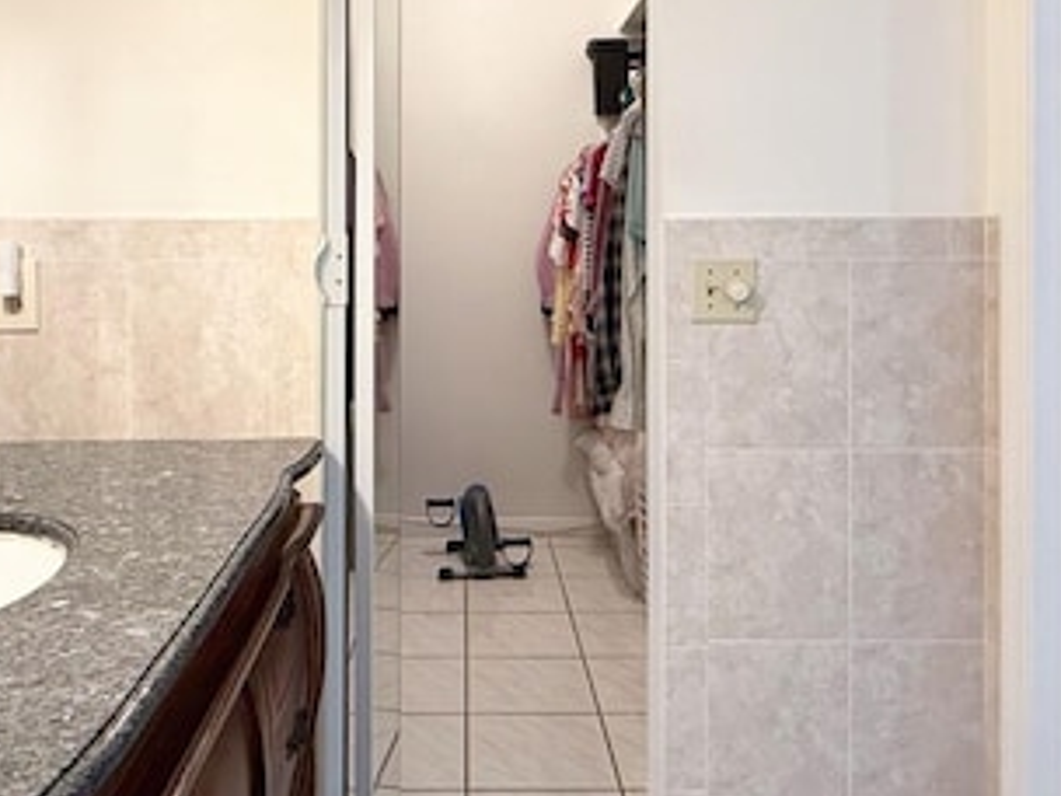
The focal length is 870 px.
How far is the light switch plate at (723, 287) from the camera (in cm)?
150.6
